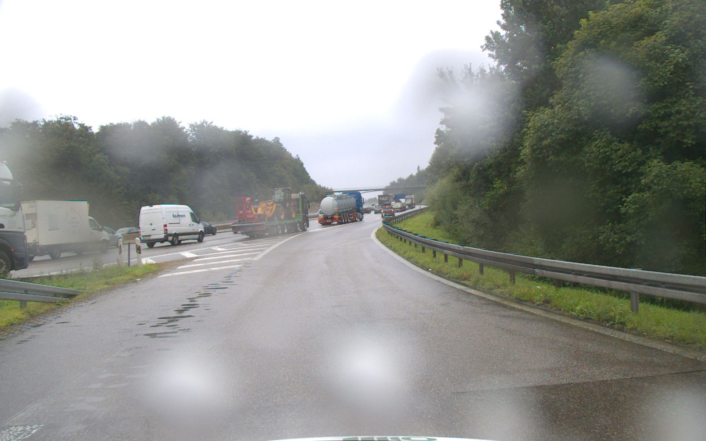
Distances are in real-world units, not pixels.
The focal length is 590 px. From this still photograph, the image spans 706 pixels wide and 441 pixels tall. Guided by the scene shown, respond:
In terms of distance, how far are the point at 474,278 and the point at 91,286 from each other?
910 cm

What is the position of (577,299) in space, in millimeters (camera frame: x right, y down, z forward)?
(3420, 1235, 9305)

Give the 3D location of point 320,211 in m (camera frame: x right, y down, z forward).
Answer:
(-5.10, -0.74, 79.67)

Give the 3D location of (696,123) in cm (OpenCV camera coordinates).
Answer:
(678, -179, 1190)

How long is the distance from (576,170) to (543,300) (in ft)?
21.9

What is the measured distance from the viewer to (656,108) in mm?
12209

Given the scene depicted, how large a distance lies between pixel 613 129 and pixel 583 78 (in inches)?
57.4

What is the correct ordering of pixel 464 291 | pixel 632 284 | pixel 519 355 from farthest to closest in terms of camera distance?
1. pixel 464 291
2. pixel 632 284
3. pixel 519 355

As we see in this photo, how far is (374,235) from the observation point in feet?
132

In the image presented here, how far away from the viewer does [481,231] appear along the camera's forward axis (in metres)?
26.6

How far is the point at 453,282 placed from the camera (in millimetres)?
13675

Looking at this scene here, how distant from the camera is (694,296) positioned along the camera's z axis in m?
7.18

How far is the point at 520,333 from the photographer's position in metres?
7.69

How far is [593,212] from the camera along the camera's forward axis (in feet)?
51.0

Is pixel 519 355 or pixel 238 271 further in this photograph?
pixel 238 271

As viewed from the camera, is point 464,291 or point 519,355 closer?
point 519,355

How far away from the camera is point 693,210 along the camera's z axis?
1248cm

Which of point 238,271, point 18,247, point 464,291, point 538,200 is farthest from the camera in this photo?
point 18,247

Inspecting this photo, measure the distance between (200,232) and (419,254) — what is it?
2570 cm

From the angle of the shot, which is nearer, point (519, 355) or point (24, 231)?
point (519, 355)

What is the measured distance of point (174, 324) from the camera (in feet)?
29.3

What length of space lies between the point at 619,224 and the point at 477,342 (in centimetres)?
746

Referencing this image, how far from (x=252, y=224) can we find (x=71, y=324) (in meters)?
33.9
